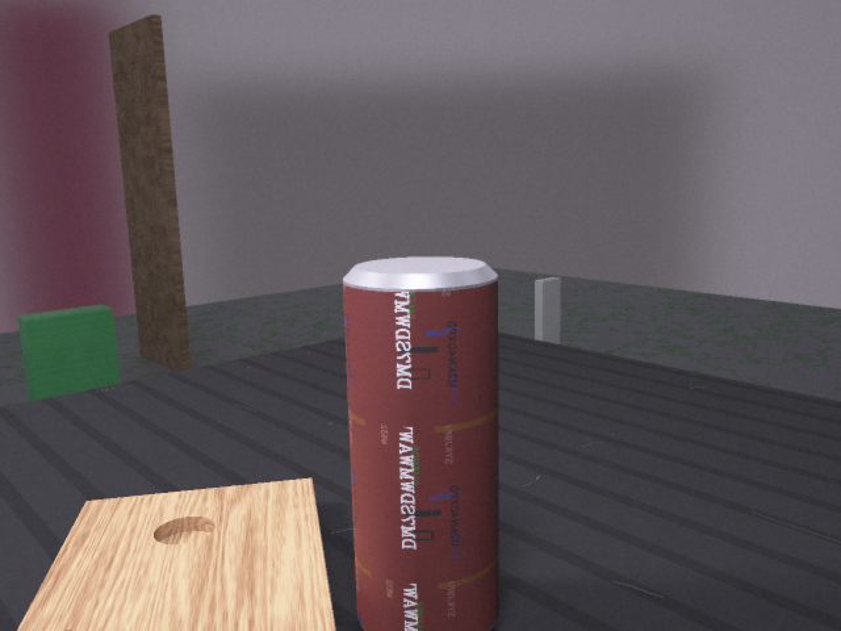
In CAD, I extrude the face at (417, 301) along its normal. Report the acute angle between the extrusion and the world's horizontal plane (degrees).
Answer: 0
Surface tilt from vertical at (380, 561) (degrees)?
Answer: 0
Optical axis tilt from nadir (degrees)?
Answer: 79
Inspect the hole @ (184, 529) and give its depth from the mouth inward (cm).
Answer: 0.7
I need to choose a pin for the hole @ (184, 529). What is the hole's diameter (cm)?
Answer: 2.6
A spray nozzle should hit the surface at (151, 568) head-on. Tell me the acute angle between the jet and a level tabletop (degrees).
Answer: 90
